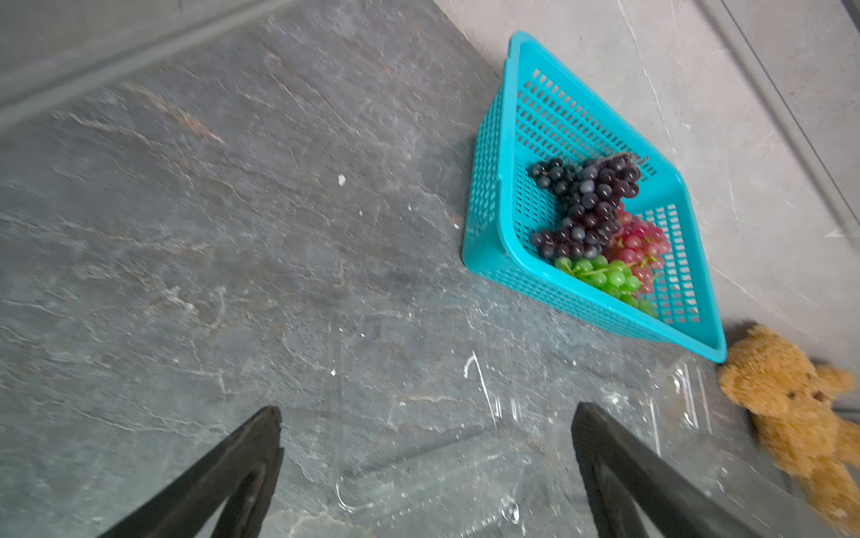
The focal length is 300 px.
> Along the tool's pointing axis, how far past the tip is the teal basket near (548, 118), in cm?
about 35.7 centimetres
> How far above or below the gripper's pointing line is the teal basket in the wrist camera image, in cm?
6.3 centimetres up
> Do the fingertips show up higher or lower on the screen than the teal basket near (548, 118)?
lower
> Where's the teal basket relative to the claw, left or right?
right
